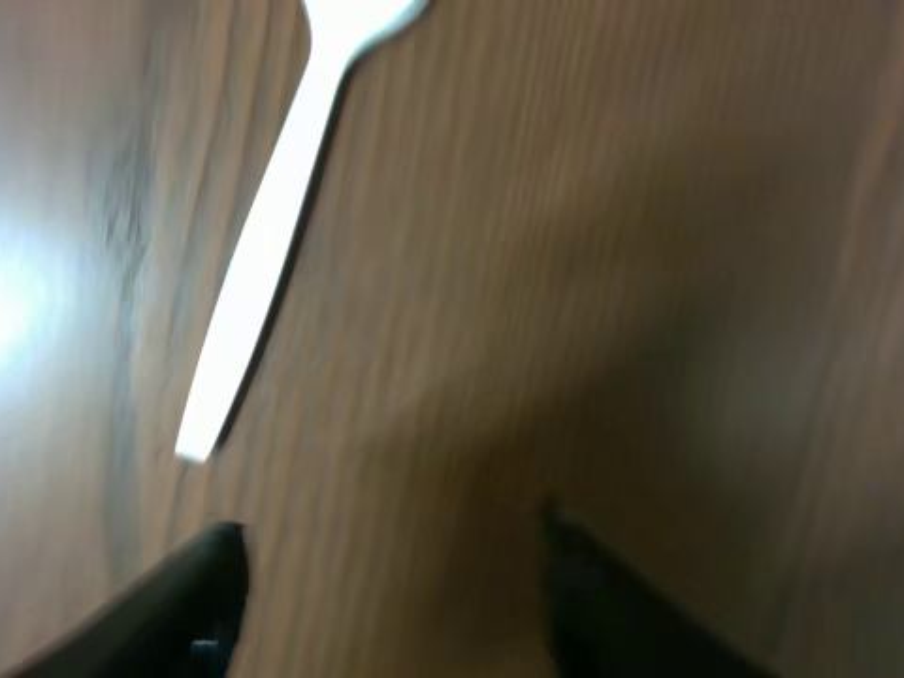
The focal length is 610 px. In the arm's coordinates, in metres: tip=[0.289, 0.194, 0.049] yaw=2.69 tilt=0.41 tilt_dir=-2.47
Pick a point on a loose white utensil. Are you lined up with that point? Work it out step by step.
Loose white utensil: pixel (262, 255)
Where the gripper would land: (337, 450)
Error right in the image: about -0.018 m
Error up in the image: about 0.049 m
Image right, in the arm's axes = (cos(yaw), sin(yaw)) = (cos(2.69), sin(2.69)) = (-0.900, 0.436)
Image up, in the arm's axes = (-sin(yaw), cos(yaw)) = (-0.436, -0.900)
Move = error right * image right + error up * image up = -0.018 * (-0.900, 0.436) + 0.049 * (-0.436, -0.900) = (-0.005, -0.052) m
Target = tip + move = (0.289, 0.194) + (-0.005, -0.052) = (0.284, 0.142) m
Length of the move = sqrt((-0.005)^2 + (-0.052)^2) = 0.052 m
Lined up (within 0.02 m)? 0.052 >= 0.02, so no
